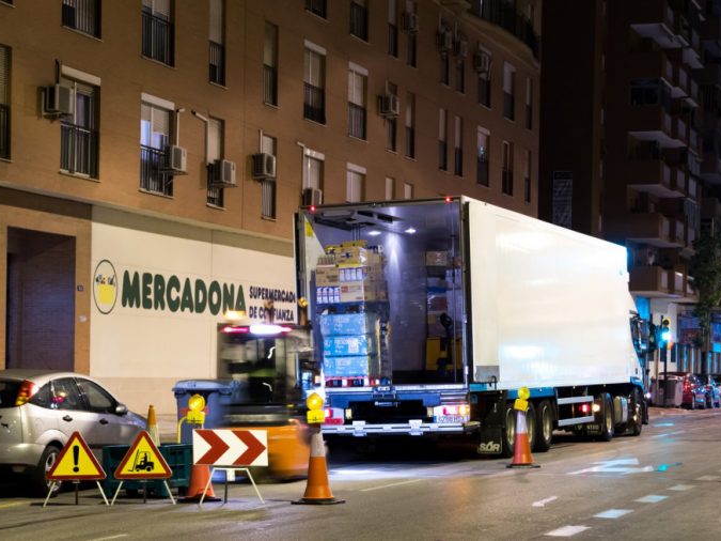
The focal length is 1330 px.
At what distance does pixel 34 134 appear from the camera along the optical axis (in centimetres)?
2679

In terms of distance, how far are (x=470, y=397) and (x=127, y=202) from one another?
11.7m

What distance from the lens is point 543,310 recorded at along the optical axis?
2406cm

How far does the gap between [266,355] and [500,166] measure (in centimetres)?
3192

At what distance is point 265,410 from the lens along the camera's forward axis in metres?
18.5

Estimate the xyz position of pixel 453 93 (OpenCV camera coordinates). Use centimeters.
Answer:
(322, -613, 4600)

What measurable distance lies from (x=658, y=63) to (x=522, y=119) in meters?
21.3

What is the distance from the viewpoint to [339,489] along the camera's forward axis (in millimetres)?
17031

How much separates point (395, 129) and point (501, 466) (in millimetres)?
22552

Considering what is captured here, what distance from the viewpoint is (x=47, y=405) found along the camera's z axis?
16.8 meters

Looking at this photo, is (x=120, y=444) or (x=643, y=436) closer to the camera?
(x=120, y=444)

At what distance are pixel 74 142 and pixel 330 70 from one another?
1169 cm

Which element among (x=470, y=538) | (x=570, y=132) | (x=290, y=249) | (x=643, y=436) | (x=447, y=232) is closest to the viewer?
(x=470, y=538)

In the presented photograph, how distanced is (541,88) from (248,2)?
33.5 m

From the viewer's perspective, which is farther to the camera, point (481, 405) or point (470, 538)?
point (481, 405)

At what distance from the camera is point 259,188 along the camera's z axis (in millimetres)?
35186

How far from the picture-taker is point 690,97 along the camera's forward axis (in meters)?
77.8

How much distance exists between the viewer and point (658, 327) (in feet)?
109

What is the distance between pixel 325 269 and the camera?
22031mm

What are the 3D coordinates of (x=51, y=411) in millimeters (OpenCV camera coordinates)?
(-3899, 1774, 16764)

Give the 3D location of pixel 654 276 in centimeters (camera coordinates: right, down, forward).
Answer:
(1531, 31, 6919)

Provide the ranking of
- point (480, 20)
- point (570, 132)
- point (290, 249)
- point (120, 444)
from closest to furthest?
point (120, 444) → point (290, 249) → point (480, 20) → point (570, 132)

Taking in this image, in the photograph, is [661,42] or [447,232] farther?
[661,42]
